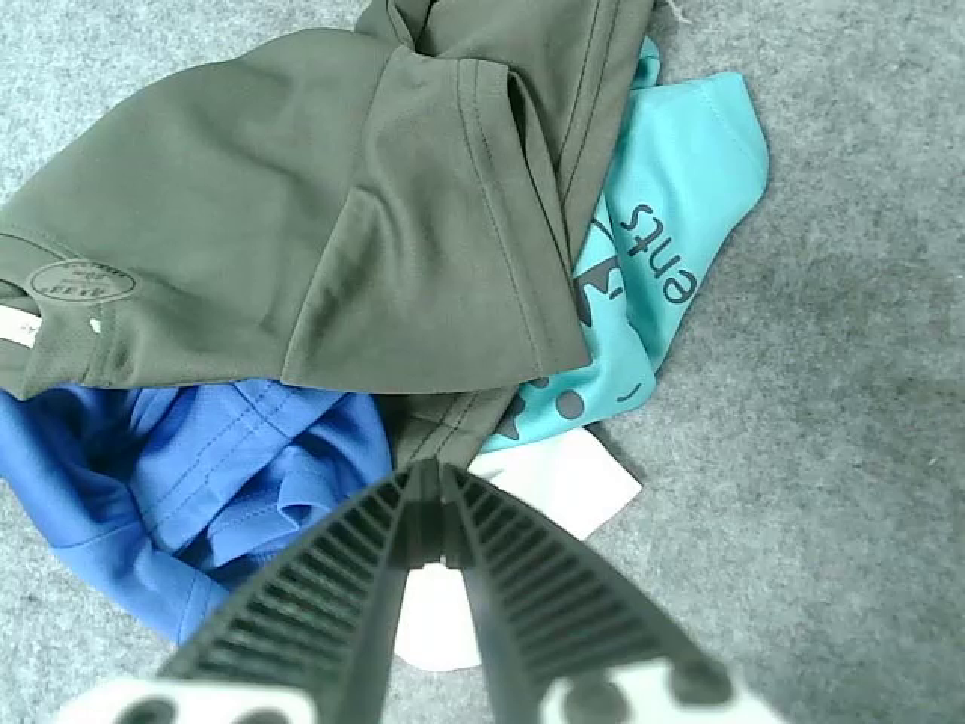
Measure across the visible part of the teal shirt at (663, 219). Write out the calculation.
Physical span ≈ 14.3 cm
Edges: (581, 425), (721, 74)
Span in pixels = √((721 − 581)² + (425 − 74)²) = 378 px
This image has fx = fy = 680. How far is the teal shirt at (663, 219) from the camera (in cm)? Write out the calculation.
Depth = focal length × physical span ÷ span in pixels = 680 × 14.3 ÷ 378 = 25.7 cm
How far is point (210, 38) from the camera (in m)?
0.319
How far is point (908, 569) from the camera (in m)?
0.254
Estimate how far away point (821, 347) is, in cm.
26.4
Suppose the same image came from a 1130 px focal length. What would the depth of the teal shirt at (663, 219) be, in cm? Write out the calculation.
Depth = focal length × physical span ÷ span in pixels = 1130 × 14.3 ÷ 378 = 42.7 cm
